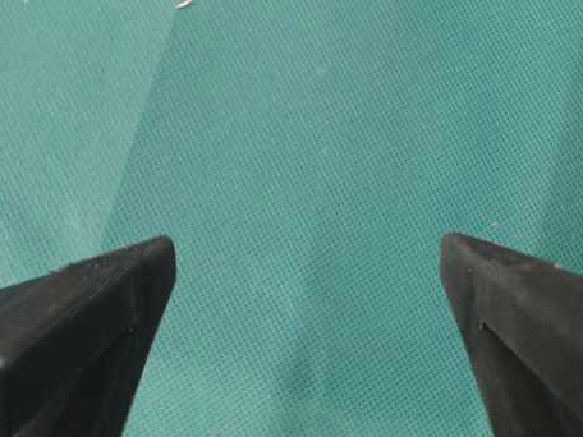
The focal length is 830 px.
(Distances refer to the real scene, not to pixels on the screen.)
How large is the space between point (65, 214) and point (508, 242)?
0.120 meters

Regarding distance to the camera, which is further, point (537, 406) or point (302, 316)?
point (302, 316)

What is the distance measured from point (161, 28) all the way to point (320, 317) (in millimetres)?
90

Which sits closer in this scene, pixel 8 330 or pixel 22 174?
pixel 8 330

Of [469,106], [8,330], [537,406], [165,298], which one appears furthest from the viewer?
[469,106]

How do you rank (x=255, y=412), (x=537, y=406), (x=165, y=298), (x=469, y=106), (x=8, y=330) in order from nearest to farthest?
1. (x=8, y=330)
2. (x=537, y=406)
3. (x=165, y=298)
4. (x=255, y=412)
5. (x=469, y=106)

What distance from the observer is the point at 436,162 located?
232mm

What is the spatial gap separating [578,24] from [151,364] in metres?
0.157

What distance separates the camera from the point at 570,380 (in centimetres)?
9.5

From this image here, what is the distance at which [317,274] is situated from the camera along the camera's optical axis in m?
0.223

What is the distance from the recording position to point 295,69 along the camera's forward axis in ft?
0.760

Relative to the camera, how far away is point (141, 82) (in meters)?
0.225

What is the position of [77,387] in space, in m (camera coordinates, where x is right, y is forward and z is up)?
(-0.033, 0.128, -0.026)

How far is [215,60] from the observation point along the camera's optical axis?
9.01 inches

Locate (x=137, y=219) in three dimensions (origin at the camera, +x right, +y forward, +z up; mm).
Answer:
(-40, 219, 0)

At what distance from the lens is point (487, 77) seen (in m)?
0.239

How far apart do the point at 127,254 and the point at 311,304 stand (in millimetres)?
93

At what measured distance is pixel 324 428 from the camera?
0.710 feet

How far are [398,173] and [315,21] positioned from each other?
49 mm

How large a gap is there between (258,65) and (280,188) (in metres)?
0.035

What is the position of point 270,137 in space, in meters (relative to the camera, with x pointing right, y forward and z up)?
(-0.006, 0.227, 0.022)

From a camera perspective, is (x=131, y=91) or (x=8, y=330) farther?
(x=131, y=91)

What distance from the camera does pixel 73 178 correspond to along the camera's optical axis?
8.60 inches
